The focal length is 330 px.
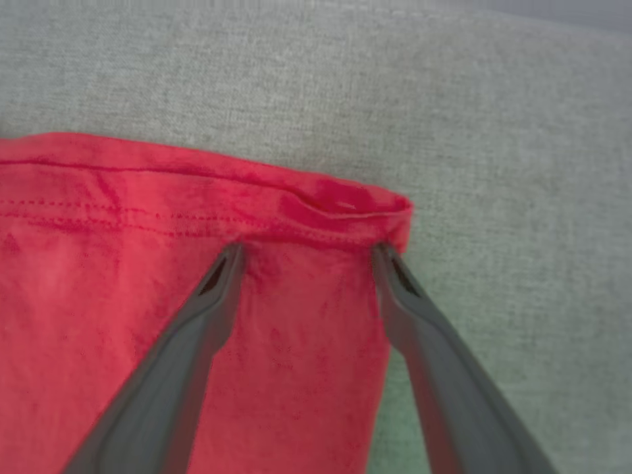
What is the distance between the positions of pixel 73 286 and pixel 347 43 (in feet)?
0.439

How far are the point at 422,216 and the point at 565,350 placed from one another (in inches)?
2.62

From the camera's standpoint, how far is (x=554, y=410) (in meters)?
0.107

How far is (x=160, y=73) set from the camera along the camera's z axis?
12.0cm

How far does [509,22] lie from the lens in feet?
0.422

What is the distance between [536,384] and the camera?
108 millimetres

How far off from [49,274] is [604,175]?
0.665 ft

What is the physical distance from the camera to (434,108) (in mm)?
122

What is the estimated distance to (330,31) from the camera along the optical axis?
0.125m

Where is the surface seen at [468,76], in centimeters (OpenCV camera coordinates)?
(5.9, -6.3, 12.4)

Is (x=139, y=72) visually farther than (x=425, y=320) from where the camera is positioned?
Yes

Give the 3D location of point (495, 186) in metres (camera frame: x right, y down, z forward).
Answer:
(0.065, -0.018, 0.118)

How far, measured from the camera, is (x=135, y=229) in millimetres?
107

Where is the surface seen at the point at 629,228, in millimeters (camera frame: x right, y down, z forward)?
(116, -3, 118)

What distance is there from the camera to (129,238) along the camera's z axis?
0.106 m

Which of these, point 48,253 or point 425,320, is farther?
point 48,253

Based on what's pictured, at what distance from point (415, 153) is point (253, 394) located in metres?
0.100

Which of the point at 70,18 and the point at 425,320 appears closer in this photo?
the point at 425,320

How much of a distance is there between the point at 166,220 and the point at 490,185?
116mm

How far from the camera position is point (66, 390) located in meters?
0.099
